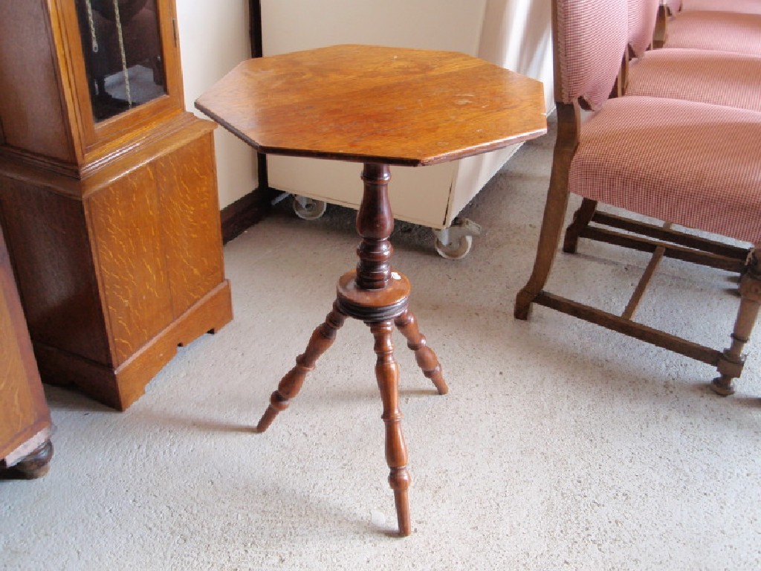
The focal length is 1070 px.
camera-to-tripod base @ (x=386, y=367) distance - 1.89 metres.
the surface at (x=33, y=109) camera depth - 1.87 metres.
closer: the surface at (x=634, y=232) or the surface at (x=99, y=57) - The surface at (x=99, y=57).
